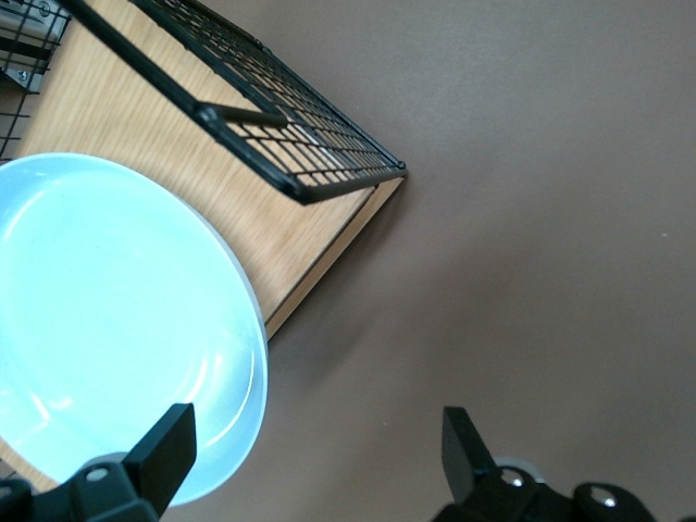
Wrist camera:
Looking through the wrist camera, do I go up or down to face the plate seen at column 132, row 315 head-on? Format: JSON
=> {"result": "up"}
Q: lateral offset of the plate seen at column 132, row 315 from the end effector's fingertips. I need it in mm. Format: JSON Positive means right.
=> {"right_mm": -105}
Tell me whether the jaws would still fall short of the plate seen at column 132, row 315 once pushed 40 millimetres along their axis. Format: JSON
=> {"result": true}
